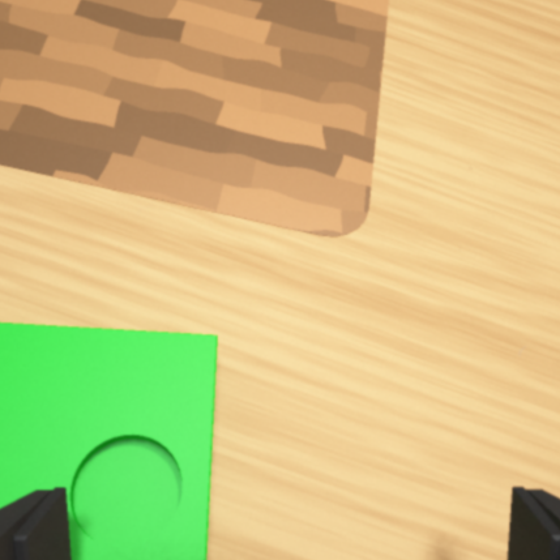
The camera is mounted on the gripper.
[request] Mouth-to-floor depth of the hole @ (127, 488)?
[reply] 4 mm
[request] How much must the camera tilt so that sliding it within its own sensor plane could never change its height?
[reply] 30°
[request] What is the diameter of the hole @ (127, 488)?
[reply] 23 mm
